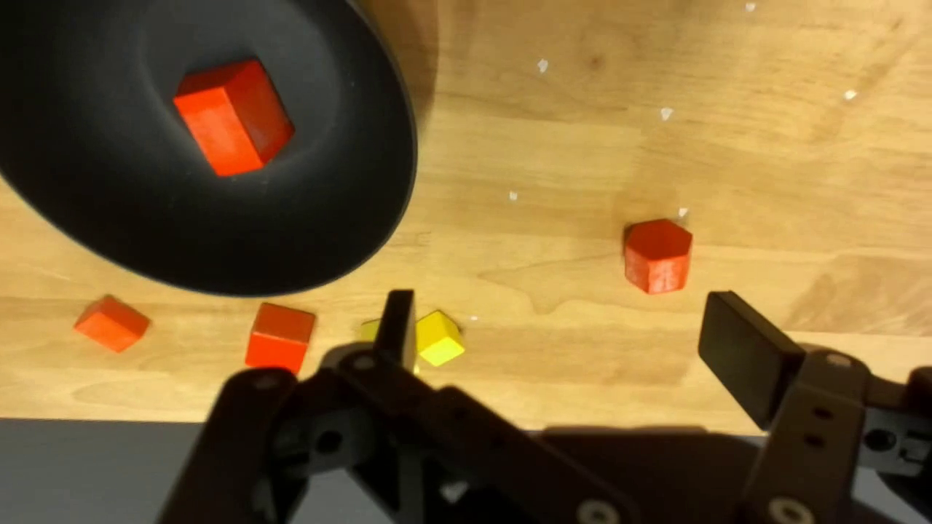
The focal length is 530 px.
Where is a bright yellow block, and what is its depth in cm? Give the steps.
Position in the image: (441, 348)
Opposite edges: (425, 317), (448, 360)
Size in pixels = √((448 − 425)² + (360 − 317)²) = 49 px
True size ≈ 3.6 cm
Distance = focal length × true size / size in pixels = 530 × 3.6 / 49 = 38.9 cm
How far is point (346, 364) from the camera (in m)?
0.112
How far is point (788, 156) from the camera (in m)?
0.302
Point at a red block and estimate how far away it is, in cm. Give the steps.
Position in the image: (228, 102)
Opposite edges: (210, 70), (262, 167)
Size in pixels = √((262 − 210)² + (167 − 70)²) = 110 px
True size ≈ 4.8 cm
Distance = focal length × true size / size in pixels = 530 × 4.8 / 110 = 23.1 cm
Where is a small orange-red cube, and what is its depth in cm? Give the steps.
Position in the image: (282, 326)
Opposite edges: (251, 332), (307, 346)
Size in pixels = √((307 − 251)² + (346 − 332)²) = 58 px
True size ≈ 3.6 cm
Distance = focal length × true size / size in pixels = 530 × 3.6 / 58 = 32.9 cm
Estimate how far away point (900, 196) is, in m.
0.324
